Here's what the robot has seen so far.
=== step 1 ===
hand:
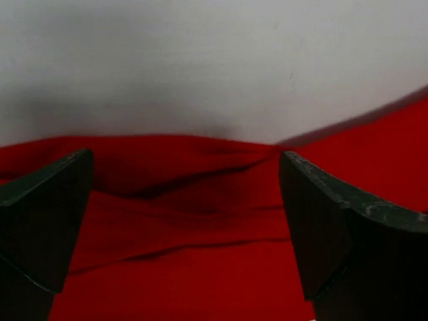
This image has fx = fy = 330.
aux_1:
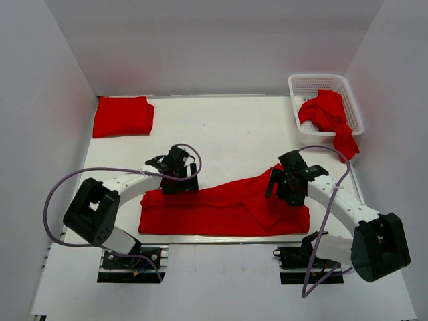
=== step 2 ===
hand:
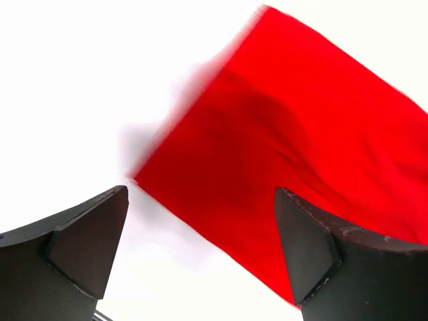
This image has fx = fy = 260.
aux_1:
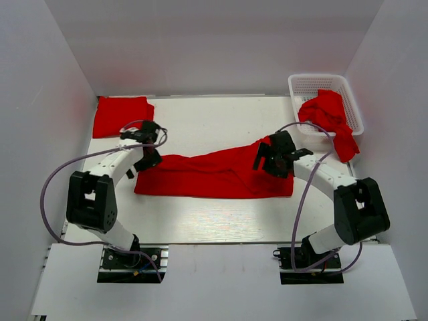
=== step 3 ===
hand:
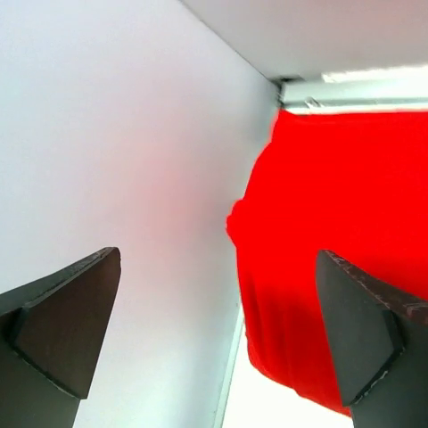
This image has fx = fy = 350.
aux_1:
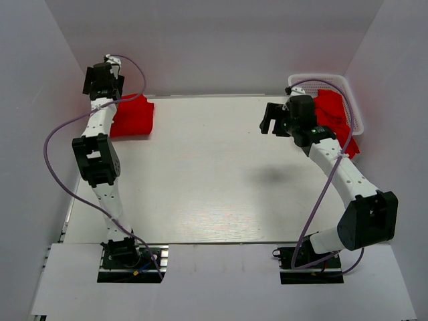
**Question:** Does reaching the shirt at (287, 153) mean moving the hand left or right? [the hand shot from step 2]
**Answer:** right

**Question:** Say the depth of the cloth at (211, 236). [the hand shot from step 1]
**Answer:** about 0.213 m

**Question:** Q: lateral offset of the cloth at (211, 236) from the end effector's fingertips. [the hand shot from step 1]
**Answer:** 0.015 m to the right

